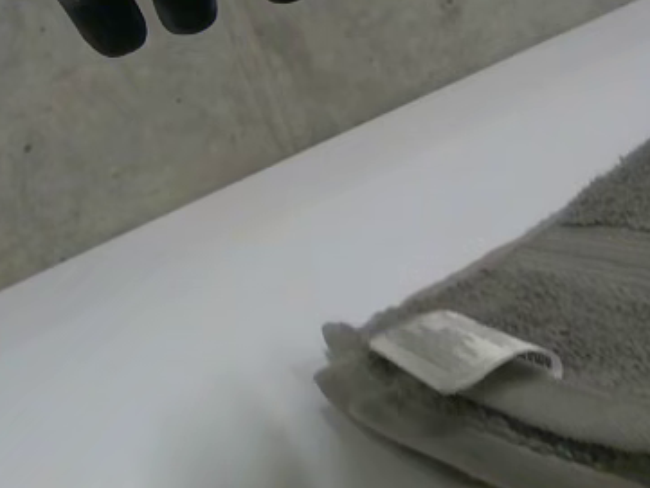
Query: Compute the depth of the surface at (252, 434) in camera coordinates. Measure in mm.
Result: 375 mm
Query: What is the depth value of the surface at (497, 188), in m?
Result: 0.463 m
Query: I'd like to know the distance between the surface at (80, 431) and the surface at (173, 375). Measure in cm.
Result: 5.9 cm
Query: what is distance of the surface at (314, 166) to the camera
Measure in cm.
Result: 64.0 cm
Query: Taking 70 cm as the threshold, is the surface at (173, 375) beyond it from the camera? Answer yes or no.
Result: No
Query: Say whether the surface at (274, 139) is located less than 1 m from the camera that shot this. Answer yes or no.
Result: Yes
